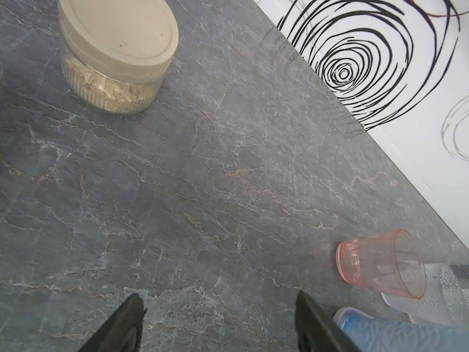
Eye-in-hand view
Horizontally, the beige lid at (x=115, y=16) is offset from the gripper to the left.
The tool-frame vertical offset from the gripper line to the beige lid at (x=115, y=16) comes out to 0.108 m up.
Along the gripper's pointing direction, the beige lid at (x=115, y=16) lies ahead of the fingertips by 0.126 m.
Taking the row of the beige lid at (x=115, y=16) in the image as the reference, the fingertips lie below it.
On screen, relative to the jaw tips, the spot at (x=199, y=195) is higher.
